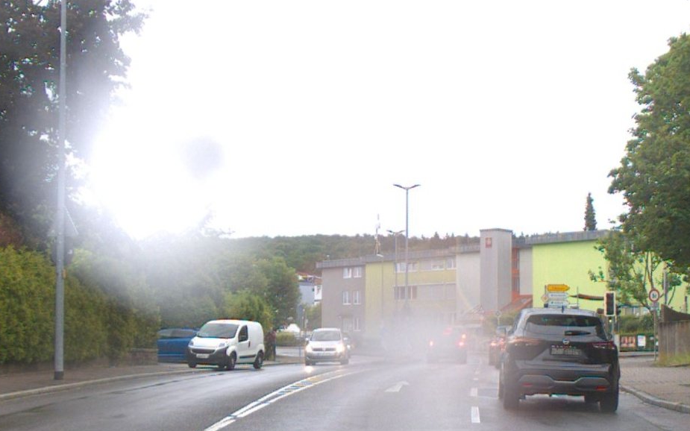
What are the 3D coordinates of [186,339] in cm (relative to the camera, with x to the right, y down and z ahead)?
(-650, 488, 4948)

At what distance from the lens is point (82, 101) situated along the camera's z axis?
3533cm

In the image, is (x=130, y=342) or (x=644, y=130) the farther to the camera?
(x=644, y=130)

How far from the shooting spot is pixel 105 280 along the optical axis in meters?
39.2

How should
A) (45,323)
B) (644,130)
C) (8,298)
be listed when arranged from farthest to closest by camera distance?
(644,130) → (45,323) → (8,298)

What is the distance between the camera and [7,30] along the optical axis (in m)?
35.2

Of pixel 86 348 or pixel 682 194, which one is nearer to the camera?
pixel 86 348

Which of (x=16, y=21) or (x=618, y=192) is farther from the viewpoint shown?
(x=618, y=192)

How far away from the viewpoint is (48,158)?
33.7 metres

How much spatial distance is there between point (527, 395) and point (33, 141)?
19.9 m

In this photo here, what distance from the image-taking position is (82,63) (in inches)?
1352

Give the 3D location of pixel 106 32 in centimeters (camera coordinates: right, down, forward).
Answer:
(-694, -506, 3568)

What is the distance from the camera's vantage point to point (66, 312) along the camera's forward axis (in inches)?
1313

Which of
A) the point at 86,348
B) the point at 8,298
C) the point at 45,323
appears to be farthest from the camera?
the point at 86,348

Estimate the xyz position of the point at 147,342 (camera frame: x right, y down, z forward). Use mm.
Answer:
(-7154, 4396, 43512)

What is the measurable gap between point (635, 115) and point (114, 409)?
37.7 metres

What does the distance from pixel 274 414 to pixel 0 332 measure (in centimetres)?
1363

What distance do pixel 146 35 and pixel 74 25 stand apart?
426 cm

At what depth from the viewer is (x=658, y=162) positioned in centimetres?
4979

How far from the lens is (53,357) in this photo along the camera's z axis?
32.8m

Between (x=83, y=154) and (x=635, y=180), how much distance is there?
29158 mm

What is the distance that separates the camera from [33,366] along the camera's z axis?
104 feet

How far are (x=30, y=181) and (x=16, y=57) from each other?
11.5 feet
